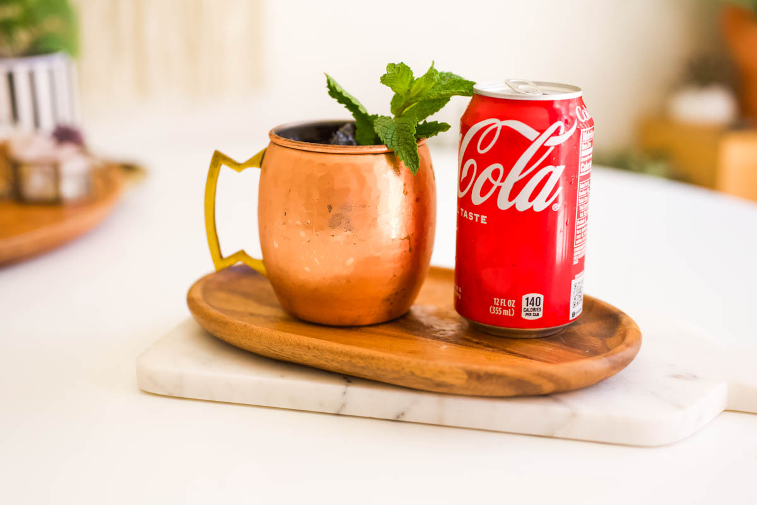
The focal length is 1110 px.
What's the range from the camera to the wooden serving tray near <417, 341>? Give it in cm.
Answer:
Estimated at 54.6 cm.
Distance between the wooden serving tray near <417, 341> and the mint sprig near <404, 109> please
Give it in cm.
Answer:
It comes to 11.5 cm.
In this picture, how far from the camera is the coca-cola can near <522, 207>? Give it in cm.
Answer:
Maybe 51.8 cm.
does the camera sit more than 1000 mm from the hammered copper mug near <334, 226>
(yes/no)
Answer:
no
